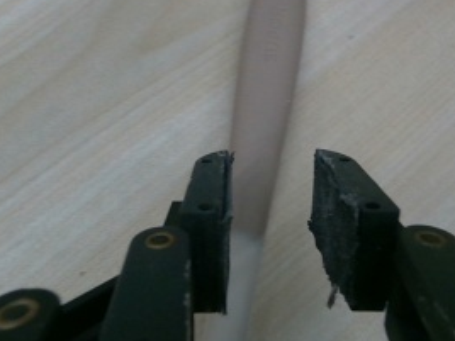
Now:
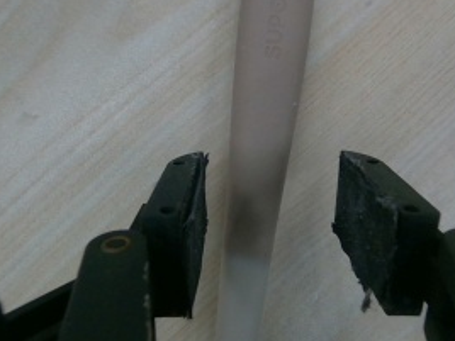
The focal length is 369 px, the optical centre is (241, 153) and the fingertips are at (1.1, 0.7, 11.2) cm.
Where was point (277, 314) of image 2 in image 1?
[269, 314]
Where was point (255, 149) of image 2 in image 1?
[253, 139]
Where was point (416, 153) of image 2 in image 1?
[399, 162]
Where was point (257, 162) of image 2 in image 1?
[255, 150]
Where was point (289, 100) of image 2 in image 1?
[283, 97]
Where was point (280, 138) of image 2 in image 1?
[275, 129]
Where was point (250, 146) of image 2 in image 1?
[247, 136]
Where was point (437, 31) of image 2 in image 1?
[409, 61]
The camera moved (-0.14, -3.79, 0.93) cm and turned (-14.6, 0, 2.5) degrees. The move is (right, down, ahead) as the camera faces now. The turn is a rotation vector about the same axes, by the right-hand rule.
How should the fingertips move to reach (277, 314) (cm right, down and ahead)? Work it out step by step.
In image 1: (269, 314)
Lens distortion: small
With the camera's turn undone = (269, 314) rotated by (14.6, 0, -2.5) degrees = (272, 210)
Shift in y = 210 - 314 = -104 px
Pixels from centre = 210 - 153 = 57 px
Depth = (focal length × move down - pixels from centre × move ahead) / shift = (369 × (-3.79) - 57 × 0.93) / (-104) = (-1398.51 - 53.01) / (-104) = -1451.52 / (-104) = 14.0 cm
Right of the camera = (x - centre x) × depth / focal length = (277 - 241) × 14.0 / 369 = 1.4 cm
Down from the camera = (y - centre y) × depth / focal length = (314 - 153) × 14.0 / 369 = 6.1 cm
Offset = (right, down, depth) - fingertips = (1.4, 6.1, 14.0) - (1.1, 0.7, 11.2) = (0.3, 5.4, 2.8) cm
Would closing now pinch that exact spot? no
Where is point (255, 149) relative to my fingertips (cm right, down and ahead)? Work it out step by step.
In image 1: (253, 139)
Lens distortion: small
With the camera's turn undone = (253, 139) rotated by (14.6, 0, -2.5) degrees = (251, 41)
Shift in y = 41 - 149 = -108 px
Pixels from centre = 41 - 153 = -112 px
Depth = (focal length × move down - pixels from centre × move ahead) / shift = (369 × (-3.79) - (-112) × 0.93) / (-108) = (-1398.51 - (-104.16)) / (-108) = -1294.35 / (-108) = 12.0 cm
Right of the camera = (x - centre x) × depth / focal length = (255 - 241) × 12.0 / 369 = 0.5 cm
Down from the camera = (y - centre y) × depth / focal length = (149 - 153) × 12.0 / 369 = -0.1 cm
Offset = (right, down, depth) - fingertips = (0.5, -0.1, 12.0) - (1.1, 0.7, 11.2) = (-0.6, -0.8, 0.8) cm
Would closing now pinch that exact spot? maybe
